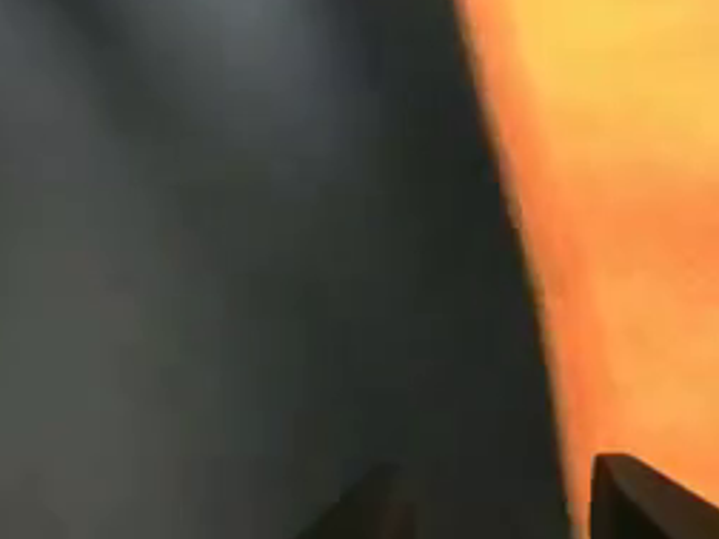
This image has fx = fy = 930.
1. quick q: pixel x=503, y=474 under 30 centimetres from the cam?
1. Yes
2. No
1
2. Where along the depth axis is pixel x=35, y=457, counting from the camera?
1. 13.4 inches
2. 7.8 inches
2
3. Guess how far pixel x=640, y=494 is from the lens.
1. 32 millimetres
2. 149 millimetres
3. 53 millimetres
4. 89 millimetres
4
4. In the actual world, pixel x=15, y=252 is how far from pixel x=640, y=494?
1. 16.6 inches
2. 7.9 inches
2
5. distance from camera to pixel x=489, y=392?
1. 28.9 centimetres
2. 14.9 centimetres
2
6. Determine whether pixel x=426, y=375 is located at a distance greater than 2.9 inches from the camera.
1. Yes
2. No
1
